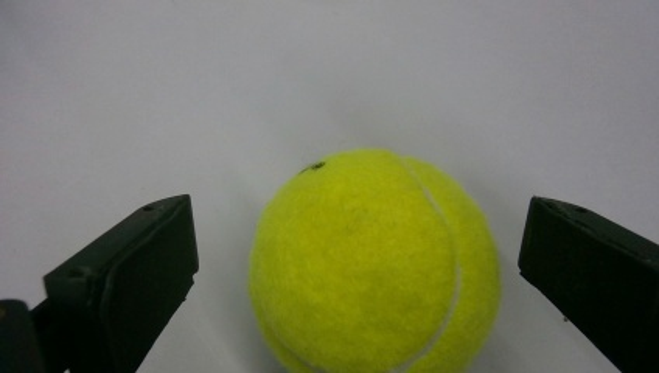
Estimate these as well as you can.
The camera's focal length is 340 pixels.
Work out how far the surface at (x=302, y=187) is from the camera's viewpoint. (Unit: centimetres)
7.7 centimetres or so.

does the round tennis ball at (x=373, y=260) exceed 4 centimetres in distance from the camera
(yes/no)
yes

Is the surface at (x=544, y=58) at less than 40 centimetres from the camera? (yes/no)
yes

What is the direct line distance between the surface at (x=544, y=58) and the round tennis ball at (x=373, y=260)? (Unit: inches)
Just about 6.4 inches.

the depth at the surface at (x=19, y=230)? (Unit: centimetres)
Roughly 13.9 centimetres from the viewpoint.

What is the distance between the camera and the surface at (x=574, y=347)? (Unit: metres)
That's 0.117 metres.

